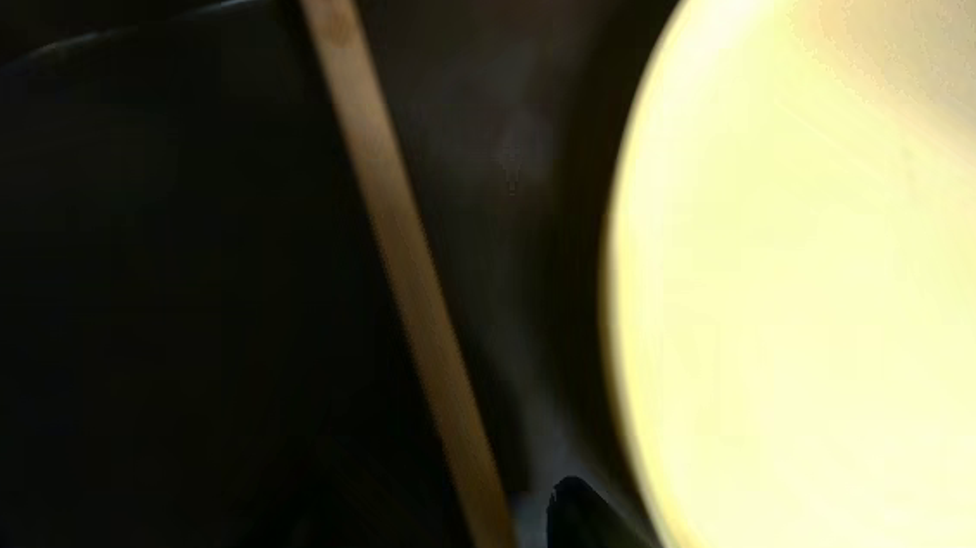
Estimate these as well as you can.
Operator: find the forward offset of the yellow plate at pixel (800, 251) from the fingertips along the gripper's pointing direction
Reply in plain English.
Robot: Only counting the approach direction, the yellow plate at pixel (800, 251) is forward of the fingertip plane by 4.0 centimeters.
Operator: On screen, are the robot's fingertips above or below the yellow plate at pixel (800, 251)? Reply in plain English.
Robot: The robot's fingertips appear below the yellow plate at pixel (800, 251) in the frame.
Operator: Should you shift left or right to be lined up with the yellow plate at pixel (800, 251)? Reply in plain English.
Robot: The yellow plate at pixel (800, 251) lies to the gripper's right.
